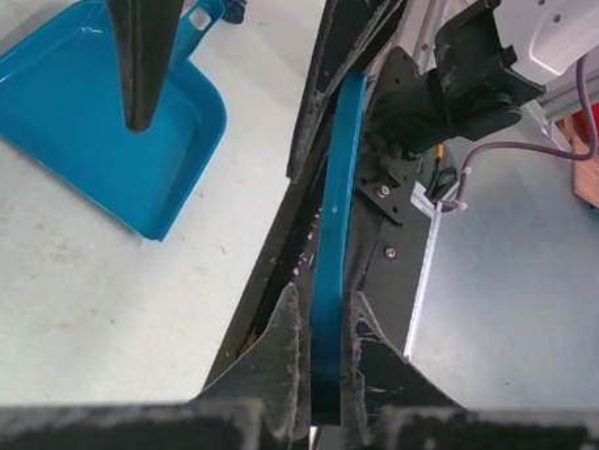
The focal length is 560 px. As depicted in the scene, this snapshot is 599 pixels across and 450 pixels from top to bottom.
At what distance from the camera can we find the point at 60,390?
288 mm

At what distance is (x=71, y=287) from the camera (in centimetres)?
30.7

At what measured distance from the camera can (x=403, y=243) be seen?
48.9 centimetres

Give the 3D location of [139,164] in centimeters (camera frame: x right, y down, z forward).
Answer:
(-9.7, -3.7, 35.4)

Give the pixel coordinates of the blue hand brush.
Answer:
(336, 179)

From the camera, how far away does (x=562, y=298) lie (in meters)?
0.66

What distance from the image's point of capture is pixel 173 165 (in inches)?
14.53

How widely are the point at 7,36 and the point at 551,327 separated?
0.58 meters

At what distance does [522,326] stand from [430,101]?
0.27 metres

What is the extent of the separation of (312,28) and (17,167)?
0.30 metres

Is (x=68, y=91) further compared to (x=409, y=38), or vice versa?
(x=409, y=38)

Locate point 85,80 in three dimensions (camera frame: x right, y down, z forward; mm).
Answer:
(-128, -87, 350)

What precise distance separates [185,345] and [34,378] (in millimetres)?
83

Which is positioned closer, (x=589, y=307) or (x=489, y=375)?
(x=489, y=375)

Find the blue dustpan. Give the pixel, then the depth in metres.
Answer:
[95,113], 0.347 metres

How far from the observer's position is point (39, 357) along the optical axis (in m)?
0.29

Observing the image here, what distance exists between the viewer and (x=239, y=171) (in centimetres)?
40.6

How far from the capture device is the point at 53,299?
0.30 m

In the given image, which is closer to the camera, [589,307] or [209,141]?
[209,141]
